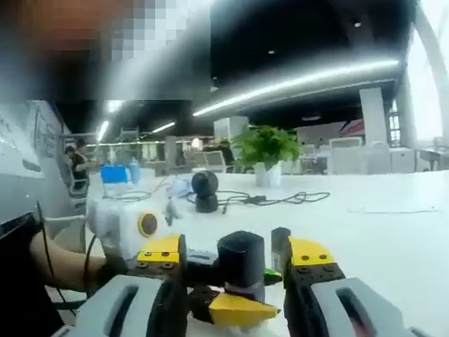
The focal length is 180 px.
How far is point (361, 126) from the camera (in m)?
4.309
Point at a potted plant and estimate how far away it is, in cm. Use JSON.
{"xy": [265, 146], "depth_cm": 88.5}
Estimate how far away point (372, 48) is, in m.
2.371
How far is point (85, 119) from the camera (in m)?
3.538
